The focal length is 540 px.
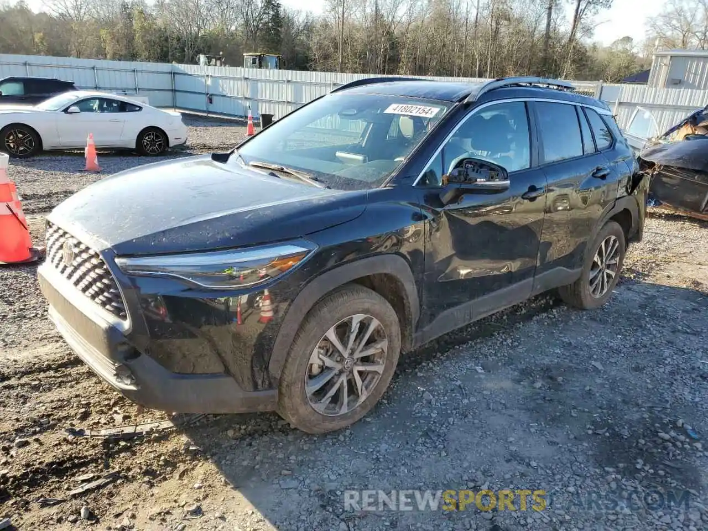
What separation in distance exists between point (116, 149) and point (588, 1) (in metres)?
34.7

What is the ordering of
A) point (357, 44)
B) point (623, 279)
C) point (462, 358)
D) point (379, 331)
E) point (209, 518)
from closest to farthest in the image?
point (209, 518)
point (379, 331)
point (462, 358)
point (623, 279)
point (357, 44)

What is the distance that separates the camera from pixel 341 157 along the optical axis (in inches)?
138

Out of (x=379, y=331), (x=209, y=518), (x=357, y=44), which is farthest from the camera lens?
(x=357, y=44)

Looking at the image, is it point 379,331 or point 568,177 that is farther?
point 568,177

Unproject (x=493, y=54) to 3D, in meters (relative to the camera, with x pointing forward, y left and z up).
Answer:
(38.47, -10.01, 15.12)

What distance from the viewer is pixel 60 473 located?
2.69 m

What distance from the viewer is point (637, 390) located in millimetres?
3854

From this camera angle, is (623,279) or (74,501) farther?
(623,279)

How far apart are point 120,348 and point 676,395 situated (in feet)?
12.0

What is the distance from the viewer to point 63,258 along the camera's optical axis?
9.43ft

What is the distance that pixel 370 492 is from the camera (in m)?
2.73

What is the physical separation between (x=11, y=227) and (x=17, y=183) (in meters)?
5.04

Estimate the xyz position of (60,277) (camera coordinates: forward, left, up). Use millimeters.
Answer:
(2908, 1593, -64)

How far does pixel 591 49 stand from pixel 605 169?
4018 centimetres

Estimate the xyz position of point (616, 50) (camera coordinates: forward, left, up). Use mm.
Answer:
(45344, -22170, 18199)

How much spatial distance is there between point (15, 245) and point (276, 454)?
4043 millimetres

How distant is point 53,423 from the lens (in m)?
3.05

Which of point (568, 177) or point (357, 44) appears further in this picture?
point (357, 44)

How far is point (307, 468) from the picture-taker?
9.41 ft

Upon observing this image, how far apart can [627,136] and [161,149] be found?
36.5 ft

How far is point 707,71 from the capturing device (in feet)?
72.7

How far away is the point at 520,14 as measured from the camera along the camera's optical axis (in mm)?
37062
